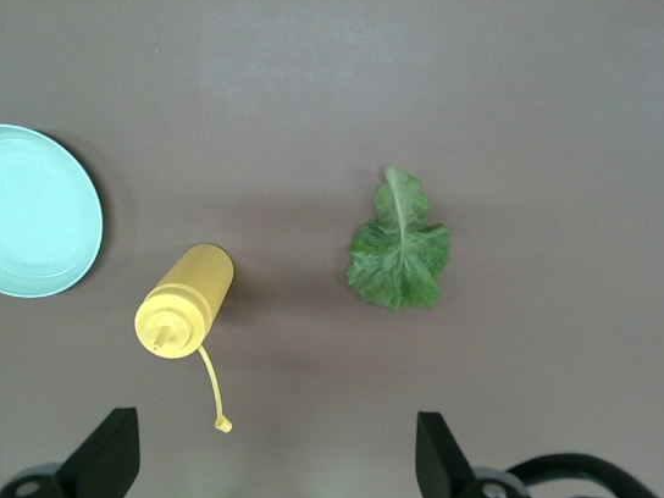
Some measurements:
Prompt: After turning the image 90 degrees counterclockwise, is the green lettuce leaf below or above the yellow squeeze bottle at [176, 315]? Return JSON.
Response: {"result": "above"}

Prompt: Claim one: the green lettuce leaf sits left of the yellow squeeze bottle at [176, 315]. Claim two: the green lettuce leaf sits right of the yellow squeeze bottle at [176, 315]. Which claim is false, the second claim or the first claim? Return JSON.
Response: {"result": "the first claim"}

